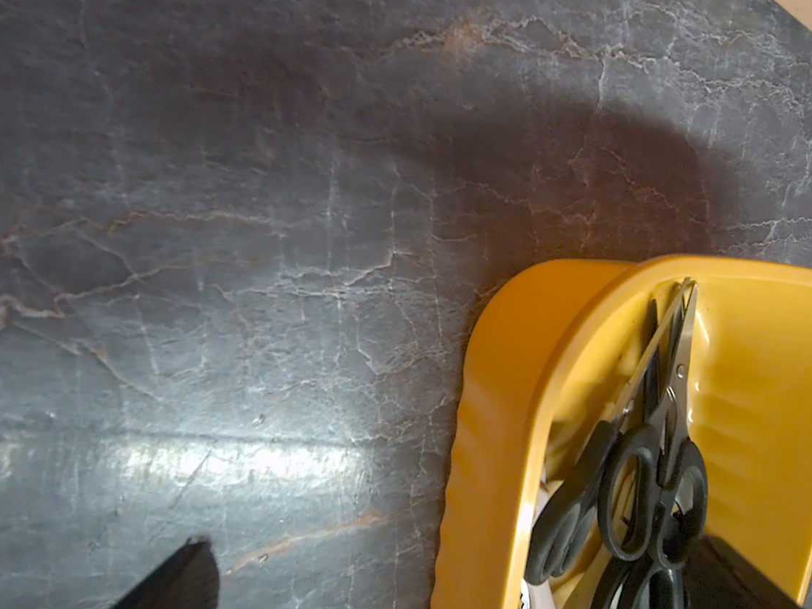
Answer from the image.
Only counting the approach direction, the shallow yellow plastic storage box at (x=777, y=337) is forward of the fingertip plane by 11.9 centimetres.
I need to move sideways to line up with the shallow yellow plastic storage box at (x=777, y=337), and the move is 14.3 centimetres to the right.
The scissors at (x=565, y=524) lies roughly 11.8 centimetres from the fingertips.
